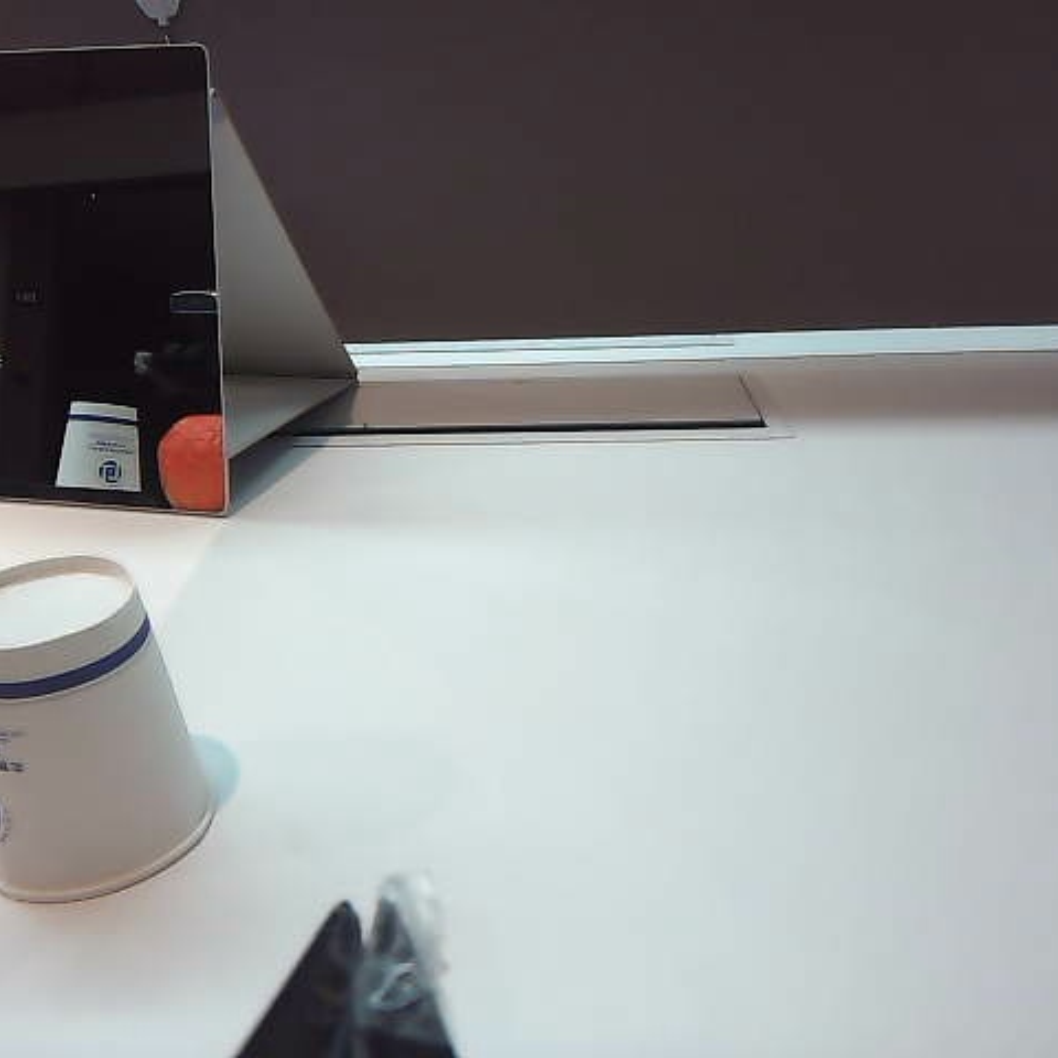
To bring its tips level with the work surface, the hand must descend 15.9 cm.
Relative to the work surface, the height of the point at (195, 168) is 16.9 cm.
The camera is 23.6 cm above the work surface.
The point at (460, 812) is 0.0 cm above the work surface.
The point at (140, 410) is 5.1 cm above the work surface.
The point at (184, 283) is 11.5 cm above the work surface.
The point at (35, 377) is 6.6 cm above the work surface.
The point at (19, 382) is 6.2 cm above the work surface.
